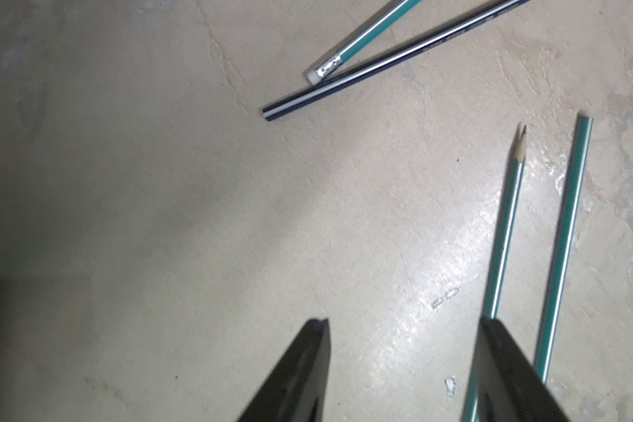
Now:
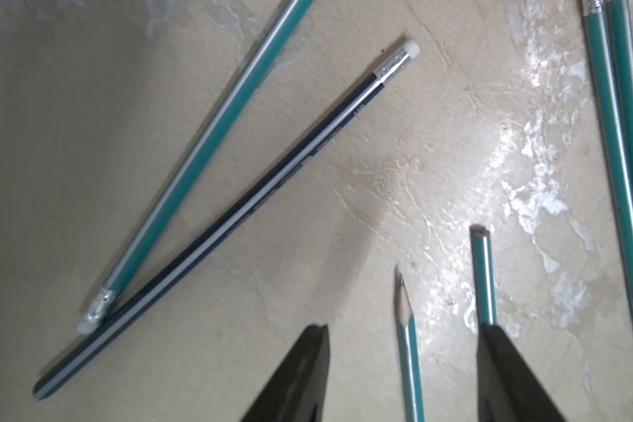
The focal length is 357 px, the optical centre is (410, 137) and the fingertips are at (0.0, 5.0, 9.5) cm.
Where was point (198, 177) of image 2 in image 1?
[412, 7]
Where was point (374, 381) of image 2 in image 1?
[480, 205]
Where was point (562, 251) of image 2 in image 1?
out of view
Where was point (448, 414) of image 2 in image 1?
[525, 255]
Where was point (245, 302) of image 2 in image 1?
[412, 108]
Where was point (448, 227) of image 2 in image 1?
[563, 107]
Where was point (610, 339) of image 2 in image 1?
out of view
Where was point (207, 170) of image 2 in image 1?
[420, 5]
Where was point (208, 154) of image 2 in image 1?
out of view
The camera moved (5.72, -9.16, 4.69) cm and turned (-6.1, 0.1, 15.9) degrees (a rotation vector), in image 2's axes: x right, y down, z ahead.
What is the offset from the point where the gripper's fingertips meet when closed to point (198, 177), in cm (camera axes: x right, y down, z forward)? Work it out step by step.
Same point in image 1: (412, 7)
Lens distortion: small
Corrected for the turn = (412, 7) rotated by (6.1, -0.1, -15.9) degrees = (369, -33)
Shift in y = -33 - 177 = -210 px
Pixels from centre = -33 - 137 = -170 px
Depth = (focal length * move down - pixels from centre * move ahead) / shift = (357 * (-9.16) - (-170) * 4.69) / (-210) = (-3270.12 - (-797.3)) / (-210) = -2472.82 / (-210) = 11.8 cm
Right of the camera = (x - centre x) * depth / focal length = (198 - 410) * 11.8 / 357 = -7.0 cm
Down from the camera = (y - centre y) * depth / focal length = (177 - 137) * 11.8 / 357 = 1.3 cm
Offset = (right, down, depth) - fingertips = (-7.0, 1.3, 11.8) - (0.0, 5.0, 9.5) = (-7.0, -3.7, 2.3) cm
Would closing now pinch that exact spot? no
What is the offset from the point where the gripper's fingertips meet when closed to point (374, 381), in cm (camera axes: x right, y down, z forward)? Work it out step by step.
Same point in image 1: (480, 205)
Lens distortion: small
Corrected for the turn = (480, 205) rotated by (6.1, -0.1, -15.9) degrees = (489, 145)
Shift in y = 145 - 381 = -236 px
Pixels from centre = 145 - 137 = 8 px
Depth = (focal length * move down - pixels from centre * move ahead) / shift = (357 * (-9.16) - 8 * 4.69) / (-236) = (-3270.12 - 37.52) / (-236) = -3307.64 / (-236) = 14.0 cm
Right of the camera ≈ -1.4 cm
Down from the camera ≈ 9.0 cm
Offset = (right, down, depth) - fingertips = (-1.4, 9.0, 14.0) - (0.0, 5.0, 9.5) = (-1.4, 4.0, 4.5) cm
Would closing now pinch that exact spot? no
